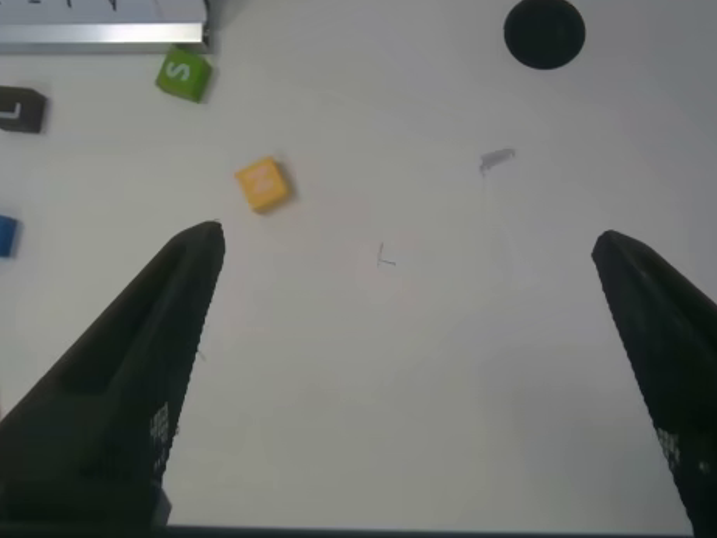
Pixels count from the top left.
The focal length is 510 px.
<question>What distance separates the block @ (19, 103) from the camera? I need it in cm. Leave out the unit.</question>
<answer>36.4</answer>
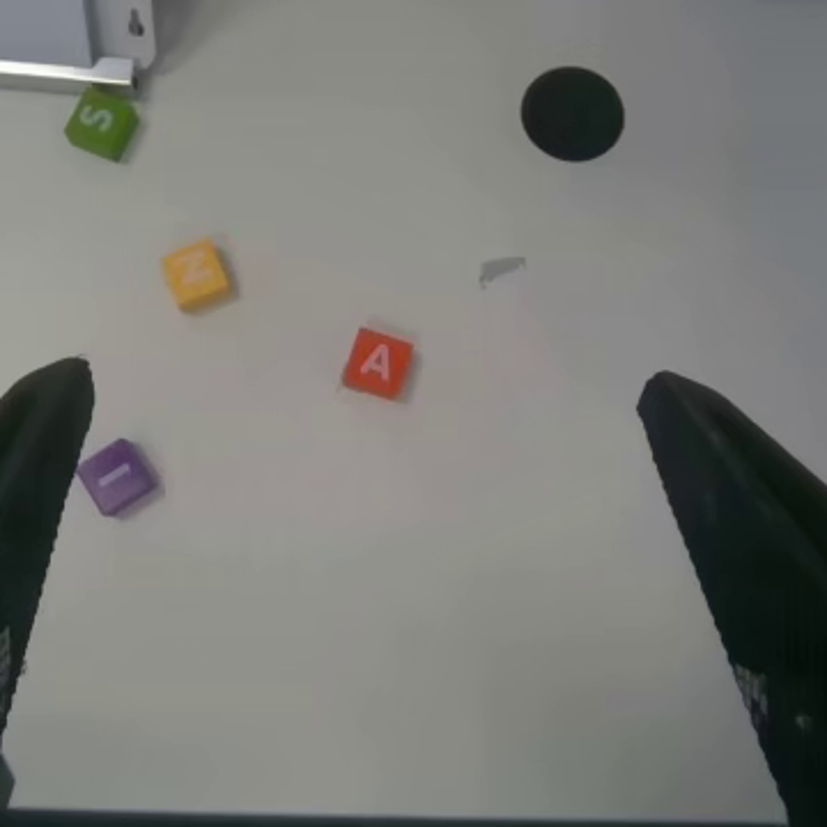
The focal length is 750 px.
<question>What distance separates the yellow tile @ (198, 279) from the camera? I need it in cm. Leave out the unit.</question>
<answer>39.4</answer>
